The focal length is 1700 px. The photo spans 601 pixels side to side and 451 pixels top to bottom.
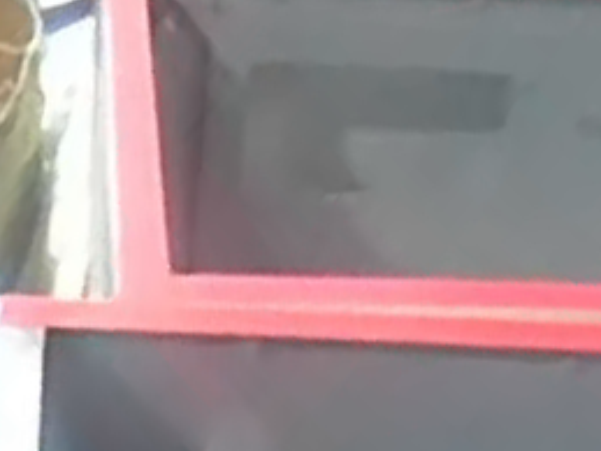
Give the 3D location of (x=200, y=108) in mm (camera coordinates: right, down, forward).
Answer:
(-47, -55, 798)

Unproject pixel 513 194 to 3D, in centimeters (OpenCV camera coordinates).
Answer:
(10.9, -1.6, 87.7)

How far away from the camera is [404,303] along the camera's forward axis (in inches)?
20.17

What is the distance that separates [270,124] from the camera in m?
0.836

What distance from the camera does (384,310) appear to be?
50.8cm

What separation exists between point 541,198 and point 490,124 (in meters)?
0.051

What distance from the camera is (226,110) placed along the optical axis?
81.2cm

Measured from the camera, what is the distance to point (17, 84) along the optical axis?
1.112 metres

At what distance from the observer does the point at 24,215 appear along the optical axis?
106.6 cm

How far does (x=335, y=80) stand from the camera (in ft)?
2.750

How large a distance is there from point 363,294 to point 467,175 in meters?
0.364

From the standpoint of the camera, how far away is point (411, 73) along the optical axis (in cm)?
83.8

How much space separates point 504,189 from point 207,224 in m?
0.160

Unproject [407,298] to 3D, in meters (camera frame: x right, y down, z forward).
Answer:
(0.032, 0.022, 0.516)

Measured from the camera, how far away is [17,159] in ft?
3.500

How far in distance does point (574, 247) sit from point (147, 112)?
0.343 meters
